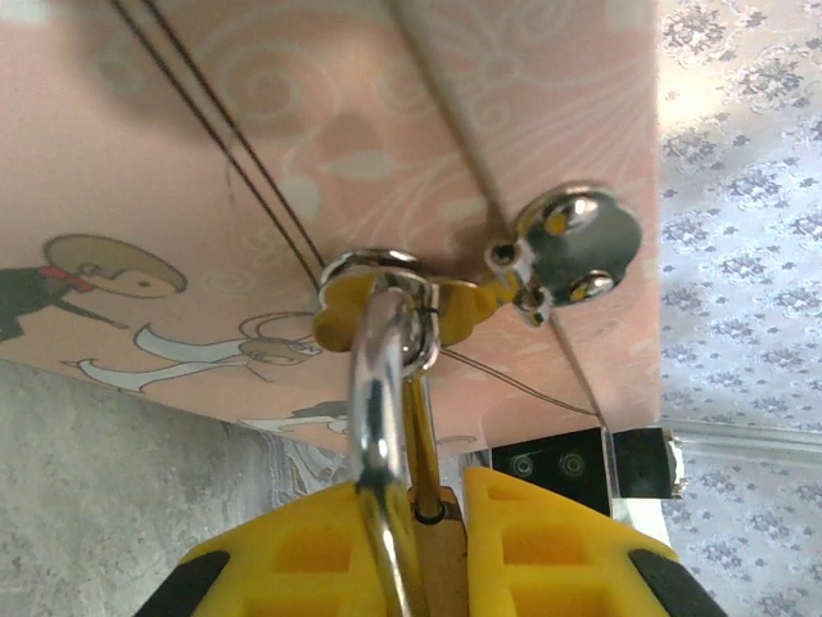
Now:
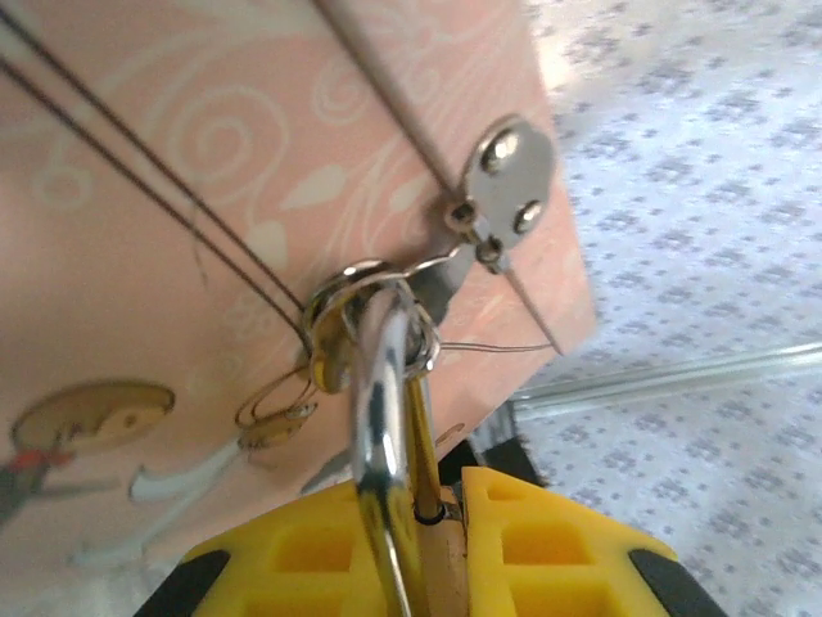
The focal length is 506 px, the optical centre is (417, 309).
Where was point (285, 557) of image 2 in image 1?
on the gripper
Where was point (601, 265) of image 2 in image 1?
[710, 307]
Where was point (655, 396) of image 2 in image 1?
[729, 456]
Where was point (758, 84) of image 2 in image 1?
out of view
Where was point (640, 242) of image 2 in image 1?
[760, 293]
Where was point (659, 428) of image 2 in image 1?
[726, 490]
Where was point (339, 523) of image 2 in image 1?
on the gripper
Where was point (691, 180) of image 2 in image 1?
out of view
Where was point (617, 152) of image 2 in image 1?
[764, 194]
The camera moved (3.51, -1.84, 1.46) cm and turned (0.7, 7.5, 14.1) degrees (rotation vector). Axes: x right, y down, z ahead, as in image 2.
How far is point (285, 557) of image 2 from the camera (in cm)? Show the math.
Match in image 1: it moves with the camera, so can't triangulate
Depth by eye ≈ 7.0 cm
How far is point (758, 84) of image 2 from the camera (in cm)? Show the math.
Match in image 1: out of view, so can't triangulate
Depth by eye ≈ 51.3 cm
